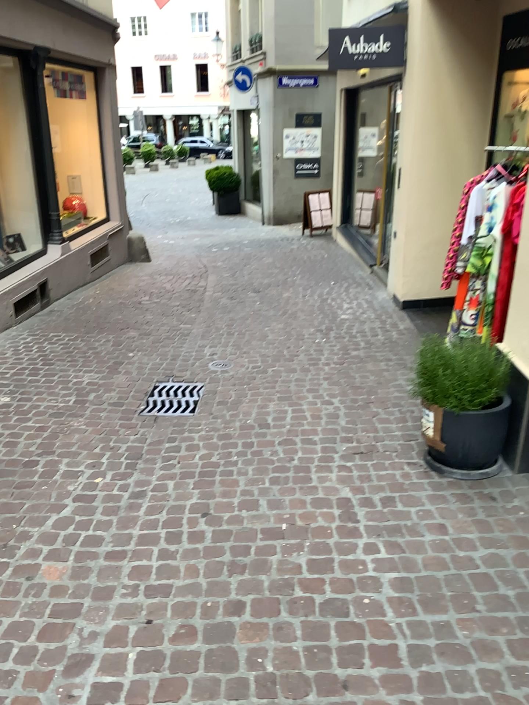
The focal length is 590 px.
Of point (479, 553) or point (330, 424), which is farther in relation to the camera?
point (330, 424)

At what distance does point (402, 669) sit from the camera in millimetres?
1854

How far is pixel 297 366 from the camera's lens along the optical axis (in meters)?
4.68

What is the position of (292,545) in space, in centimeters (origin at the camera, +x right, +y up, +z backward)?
(12, -85, -248)

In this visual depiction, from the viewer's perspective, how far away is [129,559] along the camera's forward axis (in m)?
2.41

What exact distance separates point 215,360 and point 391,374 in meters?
1.44

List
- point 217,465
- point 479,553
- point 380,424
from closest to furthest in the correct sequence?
1. point 479,553
2. point 217,465
3. point 380,424

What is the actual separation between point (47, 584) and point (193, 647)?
2.24ft

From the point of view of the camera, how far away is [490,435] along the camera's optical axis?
9.39 feet

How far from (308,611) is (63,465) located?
166 centimetres

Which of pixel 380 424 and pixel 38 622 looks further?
pixel 380 424

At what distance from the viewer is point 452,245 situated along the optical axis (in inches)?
137

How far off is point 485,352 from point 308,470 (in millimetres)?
1101

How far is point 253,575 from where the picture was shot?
7.54 feet

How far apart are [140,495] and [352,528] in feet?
3.44

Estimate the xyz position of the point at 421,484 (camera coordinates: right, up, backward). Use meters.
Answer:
(0.78, -0.69, -2.89)

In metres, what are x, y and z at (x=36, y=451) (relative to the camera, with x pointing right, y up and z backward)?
(-1.28, -0.60, -3.30)

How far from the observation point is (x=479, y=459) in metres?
2.90

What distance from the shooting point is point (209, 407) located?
3.98m

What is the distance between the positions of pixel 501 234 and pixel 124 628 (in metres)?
2.72

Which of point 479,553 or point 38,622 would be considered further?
point 479,553

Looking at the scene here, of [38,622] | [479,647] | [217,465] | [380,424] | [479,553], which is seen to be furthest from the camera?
[380,424]

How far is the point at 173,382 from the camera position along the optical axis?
14.4 ft
